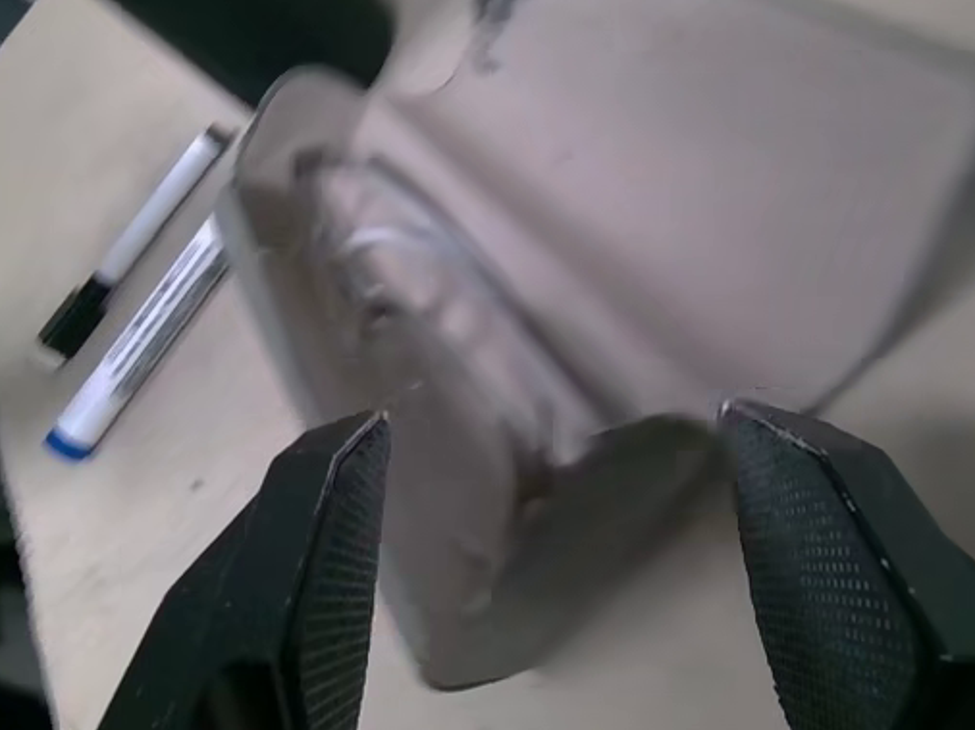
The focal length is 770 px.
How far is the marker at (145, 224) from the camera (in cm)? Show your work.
Real span ~ 11.1 cm
Edges: (46, 358), (219, 127)
Apparent span = sqrt((219 - 46)**2 + (358 - 127)**2) = 289 px
Distance from the camera = focal length * real span / apparent span = 770 * 11.1 / 289 = 29.6 cm
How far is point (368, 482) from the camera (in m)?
0.09
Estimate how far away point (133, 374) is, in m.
0.25
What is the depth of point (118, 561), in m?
0.22
